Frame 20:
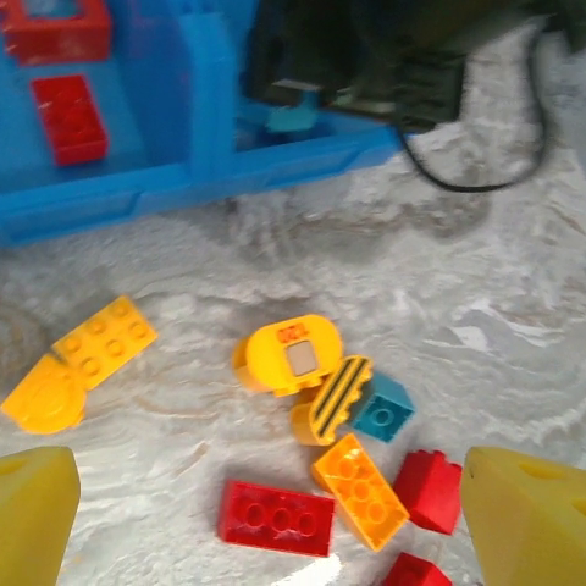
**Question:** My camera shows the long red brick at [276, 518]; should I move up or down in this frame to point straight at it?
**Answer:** Down, toward the long red brick at [276, 518].

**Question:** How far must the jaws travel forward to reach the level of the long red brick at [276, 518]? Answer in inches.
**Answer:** I'd say 4.8 inches.

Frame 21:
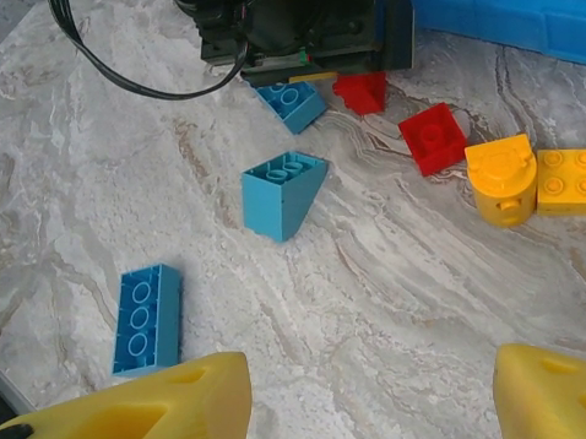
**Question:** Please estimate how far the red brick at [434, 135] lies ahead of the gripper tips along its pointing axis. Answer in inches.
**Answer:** About 8.1 inches along the axis.

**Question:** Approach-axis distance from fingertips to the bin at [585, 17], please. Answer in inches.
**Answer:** 7.6 inches.

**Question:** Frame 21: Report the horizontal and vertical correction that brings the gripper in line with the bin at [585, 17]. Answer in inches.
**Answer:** 4.5 inches to the right and 1.9 inches up, roughly.

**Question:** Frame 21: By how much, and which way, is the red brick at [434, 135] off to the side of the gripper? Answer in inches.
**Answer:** Around 1.6 inches to the right.

